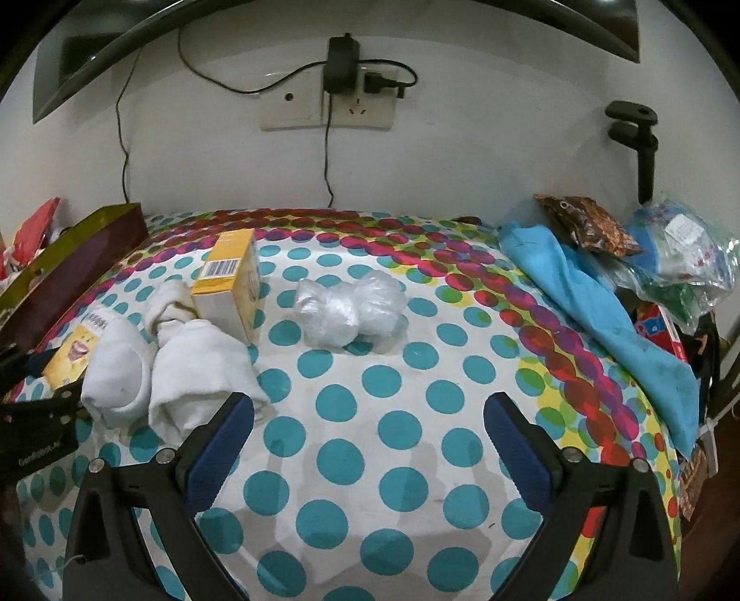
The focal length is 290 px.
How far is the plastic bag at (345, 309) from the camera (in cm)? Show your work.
Actual size ~ 6.9 cm
Edge pixels: (296, 316), (405, 301)
Apparent size = sqrt((405 - 296)**2 + (316 - 301)**2) = 110 px
Distance = focal length * actual size / apparent size = 290 * 6.9 / 110 = 18.2 cm
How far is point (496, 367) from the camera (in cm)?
18.1
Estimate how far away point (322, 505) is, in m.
0.113
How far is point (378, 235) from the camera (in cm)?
31.6
